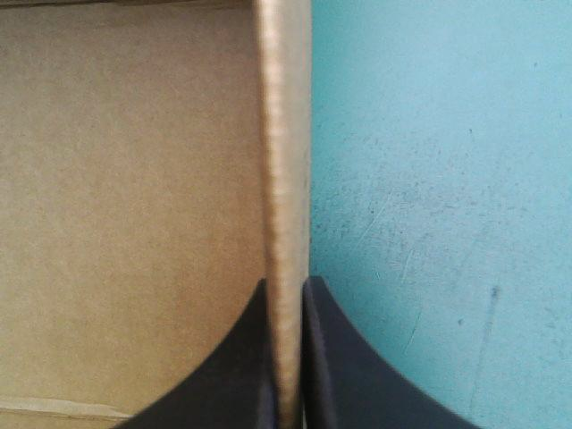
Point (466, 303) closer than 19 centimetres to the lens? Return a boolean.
false
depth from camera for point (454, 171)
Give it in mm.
400 millimetres
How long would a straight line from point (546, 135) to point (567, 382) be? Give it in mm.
202 millimetres
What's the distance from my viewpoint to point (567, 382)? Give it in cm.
33.5 centimetres
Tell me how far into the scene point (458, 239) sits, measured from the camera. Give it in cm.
38.2 centimetres
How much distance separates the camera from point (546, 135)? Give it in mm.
391 millimetres
